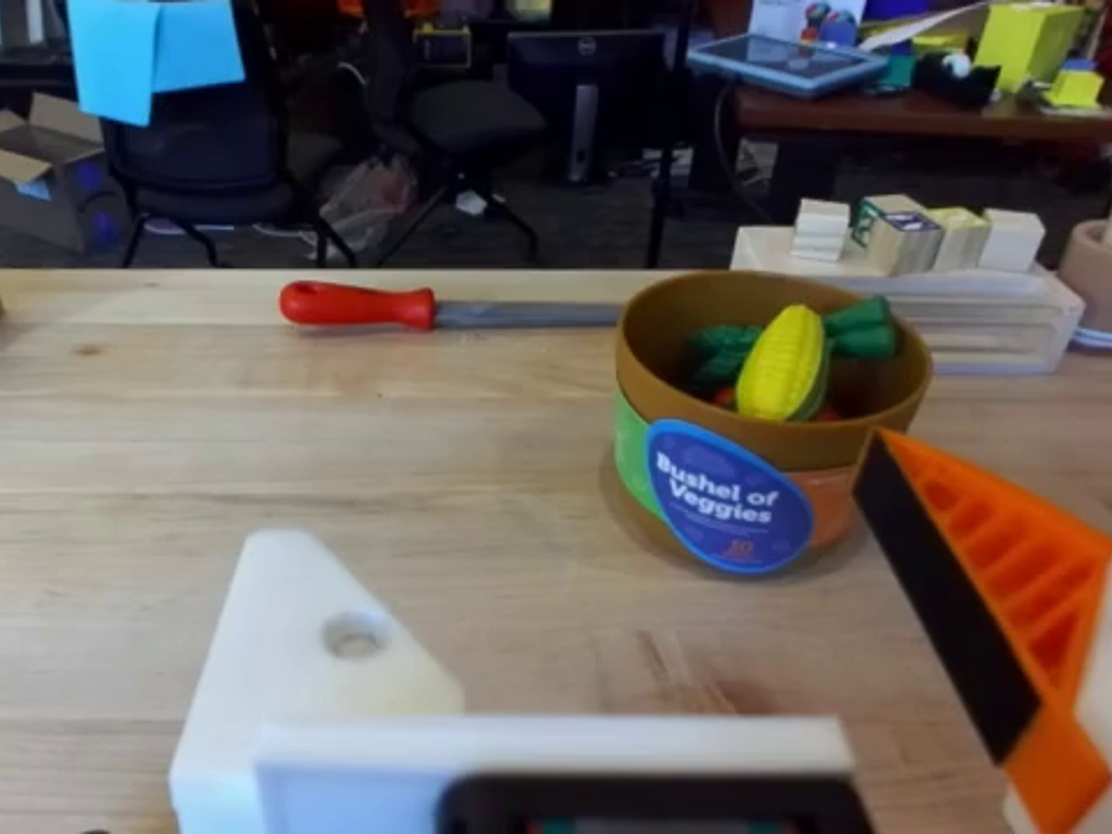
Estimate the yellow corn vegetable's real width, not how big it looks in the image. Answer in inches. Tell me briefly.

Around 1.2 inches, I'd say.

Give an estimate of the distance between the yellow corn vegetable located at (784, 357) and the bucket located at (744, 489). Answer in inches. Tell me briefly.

Around 2.4 inches.

